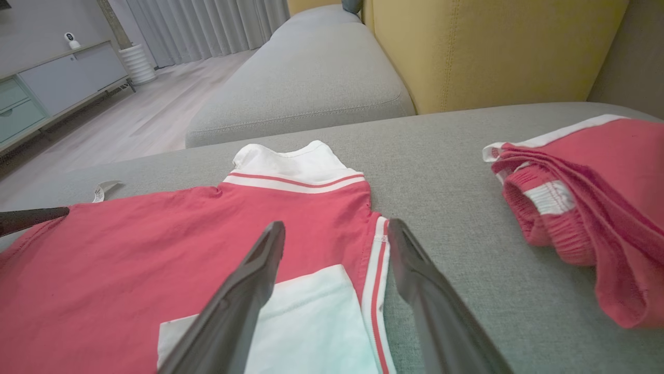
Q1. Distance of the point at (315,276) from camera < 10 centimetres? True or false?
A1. false

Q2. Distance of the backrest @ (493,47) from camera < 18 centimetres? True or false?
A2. false

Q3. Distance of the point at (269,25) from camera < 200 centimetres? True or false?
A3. false

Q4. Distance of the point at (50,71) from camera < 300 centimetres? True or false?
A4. true

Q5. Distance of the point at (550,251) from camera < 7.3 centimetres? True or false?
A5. false

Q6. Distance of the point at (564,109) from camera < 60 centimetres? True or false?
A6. true

